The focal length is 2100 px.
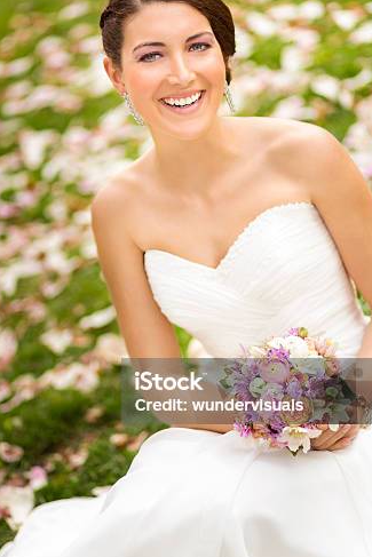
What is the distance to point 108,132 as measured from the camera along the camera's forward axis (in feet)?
42.6

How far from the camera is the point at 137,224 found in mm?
7186

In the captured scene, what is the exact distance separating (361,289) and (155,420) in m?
2.34

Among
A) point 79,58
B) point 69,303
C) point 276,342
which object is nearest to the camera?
point 276,342

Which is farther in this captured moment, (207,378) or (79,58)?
(79,58)

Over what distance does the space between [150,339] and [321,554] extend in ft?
5.80

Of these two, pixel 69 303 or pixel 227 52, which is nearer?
pixel 227 52

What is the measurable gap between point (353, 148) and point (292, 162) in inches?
156

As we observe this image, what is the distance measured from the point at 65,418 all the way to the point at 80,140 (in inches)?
141

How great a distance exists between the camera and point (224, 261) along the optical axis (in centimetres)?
686

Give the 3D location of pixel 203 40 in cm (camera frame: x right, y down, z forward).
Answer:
(5, -73, 647)

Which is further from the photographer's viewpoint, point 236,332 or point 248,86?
point 248,86

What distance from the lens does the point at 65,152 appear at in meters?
13.1

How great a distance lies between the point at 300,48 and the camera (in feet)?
40.5

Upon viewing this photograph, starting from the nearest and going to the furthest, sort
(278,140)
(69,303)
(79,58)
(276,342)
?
(276,342), (278,140), (69,303), (79,58)

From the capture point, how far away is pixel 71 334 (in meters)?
10.8

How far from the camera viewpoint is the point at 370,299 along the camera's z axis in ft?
22.7

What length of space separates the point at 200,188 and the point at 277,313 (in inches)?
20.0

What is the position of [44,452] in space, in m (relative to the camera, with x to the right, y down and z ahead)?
(-0.65, 0.80, 9.65)

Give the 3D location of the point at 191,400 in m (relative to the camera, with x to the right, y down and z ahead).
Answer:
(0.02, 0.43, 7.36)

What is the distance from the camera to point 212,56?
21.3ft

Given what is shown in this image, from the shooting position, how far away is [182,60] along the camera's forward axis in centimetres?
640

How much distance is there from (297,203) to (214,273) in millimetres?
378
